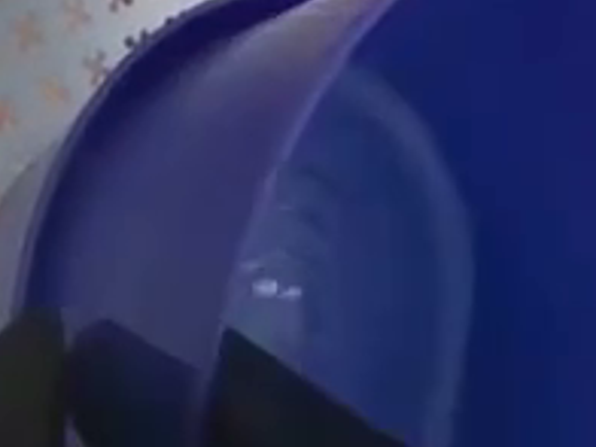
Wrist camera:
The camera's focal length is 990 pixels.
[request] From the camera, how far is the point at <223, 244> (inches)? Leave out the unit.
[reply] 3.5
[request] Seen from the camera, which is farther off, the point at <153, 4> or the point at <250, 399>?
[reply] point at <153, 4>
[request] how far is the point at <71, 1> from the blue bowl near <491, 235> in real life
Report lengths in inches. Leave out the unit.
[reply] 3.3
